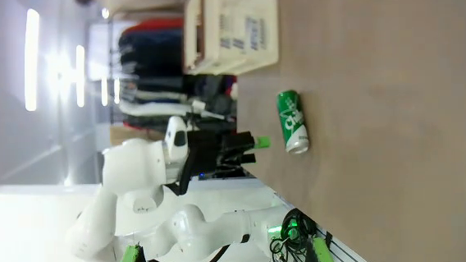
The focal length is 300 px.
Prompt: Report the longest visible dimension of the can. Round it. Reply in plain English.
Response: 14 centimeters.

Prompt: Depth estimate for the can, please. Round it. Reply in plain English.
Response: That's 63 centimeters.

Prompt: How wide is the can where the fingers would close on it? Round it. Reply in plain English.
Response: I'd estimate 5 centimeters.

